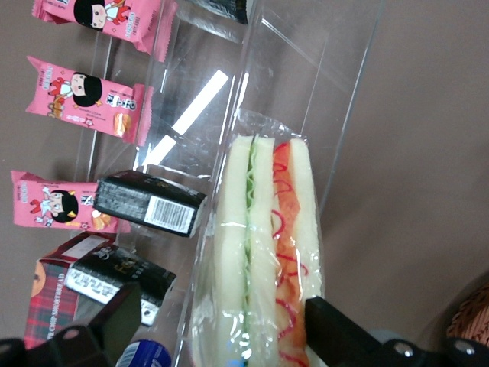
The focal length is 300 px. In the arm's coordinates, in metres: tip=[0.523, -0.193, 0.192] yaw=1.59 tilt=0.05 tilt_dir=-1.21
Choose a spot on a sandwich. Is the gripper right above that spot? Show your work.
Sandwich: pixel (263, 252)
Where the gripper would land: (229, 285)
Gap right in the image ≈ 0.018 m
Gap up in the image ≈ 0.022 m
Image right, in the arm's axes = (cos(yaw), sin(yaw)) = (cos(1.59), sin(1.59)) = (-0.019, 1.000)
Image up, in the arm's axes = (-sin(yaw), cos(yaw)) = (-1.000, -0.019)
Move = gap right × image right + gap up × image up = 0.018 × (-0.019, 1.000) + 0.022 × (-1.000, -0.019) = (-0.022, 0.018) m
Goal = tip + move = (0.523, -0.193) + (-0.022, 0.018) = (0.501, -0.175) m
Length of the move = √((-0.022)² + 0.018²) = 0.028 m
Lined up (within 0.02 m)? 0.028 ≥ 0.02, so no
